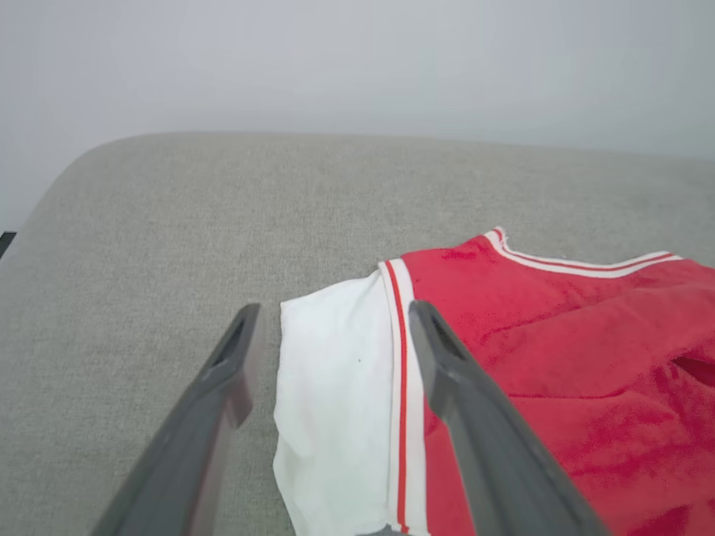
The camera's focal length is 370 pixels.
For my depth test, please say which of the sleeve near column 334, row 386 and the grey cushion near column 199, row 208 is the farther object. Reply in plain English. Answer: Between the sleeve near column 334, row 386 and the grey cushion near column 199, row 208, the object deeper in the scene is the grey cushion.
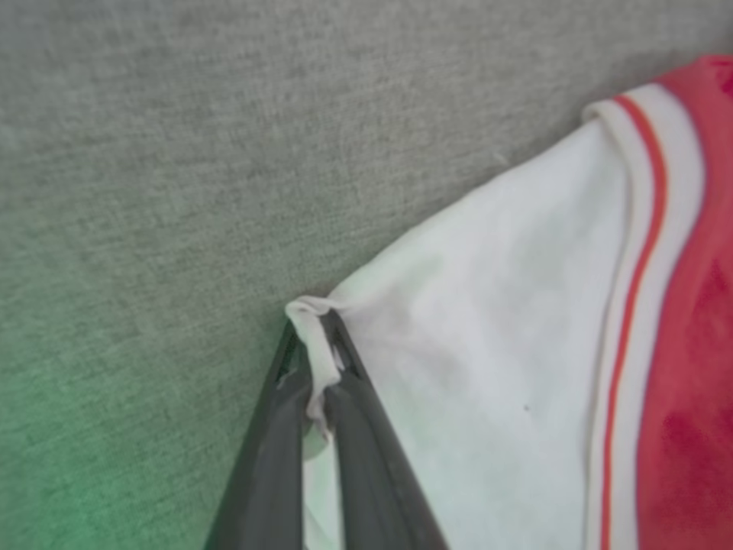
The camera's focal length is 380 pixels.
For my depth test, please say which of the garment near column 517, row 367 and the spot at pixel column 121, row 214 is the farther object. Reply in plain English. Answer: Between the garment near column 517, row 367 and the spot at pixel column 121, row 214, the object deeper in the scene is the garment near column 517, row 367.
